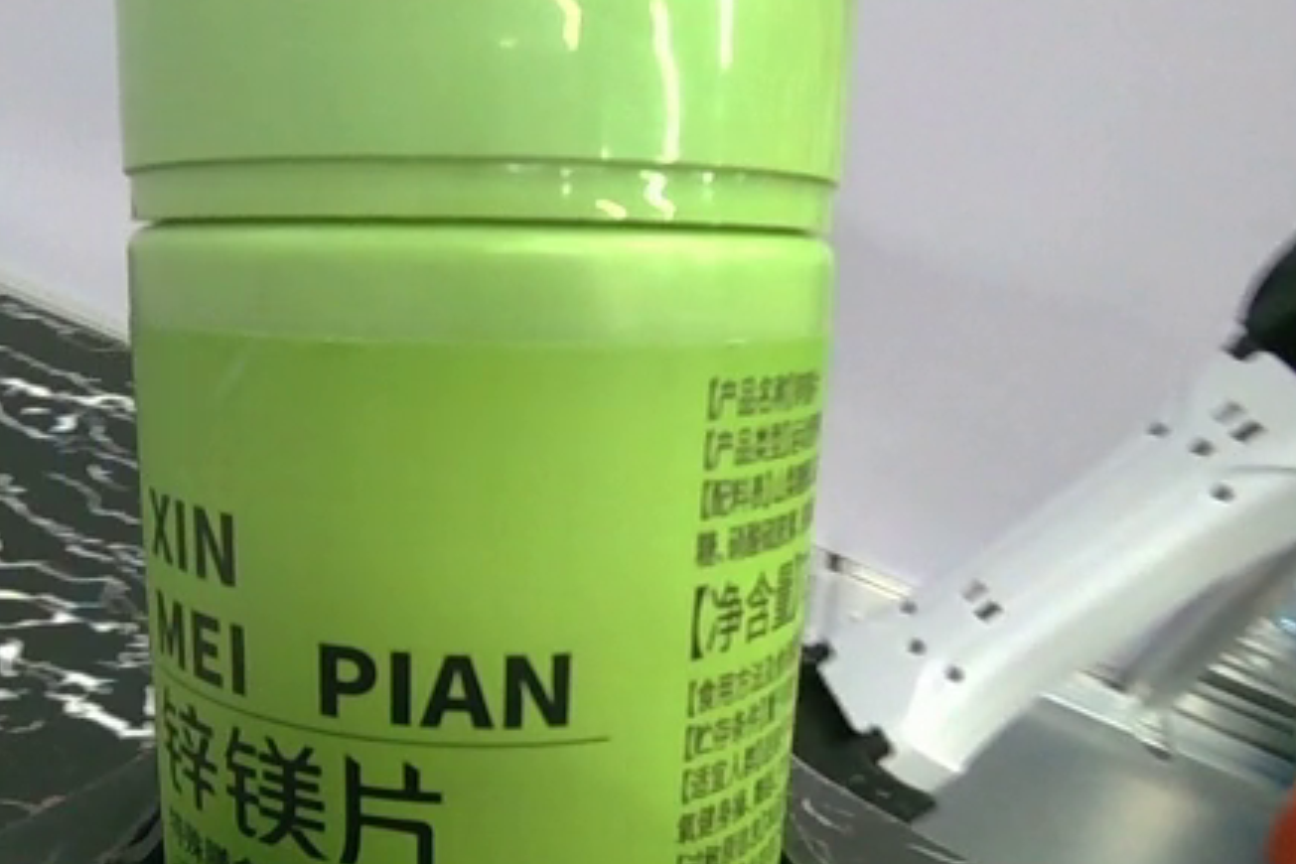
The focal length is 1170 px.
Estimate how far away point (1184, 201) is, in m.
0.611
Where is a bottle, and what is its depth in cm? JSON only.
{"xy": [487, 105], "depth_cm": 6.0}
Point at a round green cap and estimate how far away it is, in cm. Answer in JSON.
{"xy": [504, 1], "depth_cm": 5.9}
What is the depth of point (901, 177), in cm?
64.3
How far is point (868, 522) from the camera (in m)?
0.785
